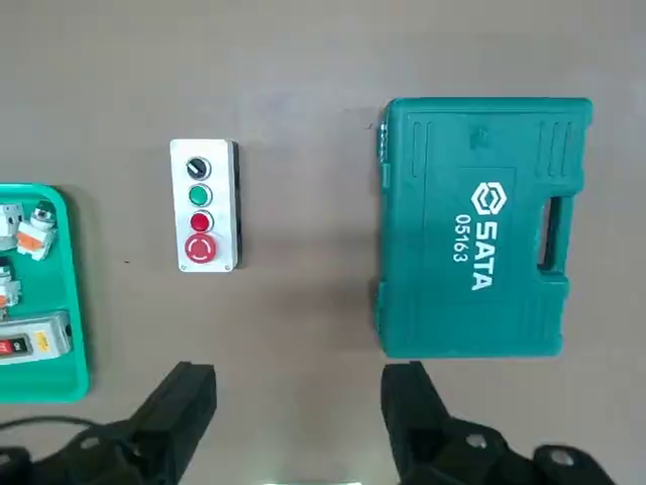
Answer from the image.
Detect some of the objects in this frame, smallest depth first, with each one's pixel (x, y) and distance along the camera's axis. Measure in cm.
- white electrical component: [203, 171], 47.7 cm
- green plastic tool case: [477, 194], 48.9 cm
- white electrical component: [43, 336], 55.0 cm
- green plastic tray: [49, 284], 58.1 cm

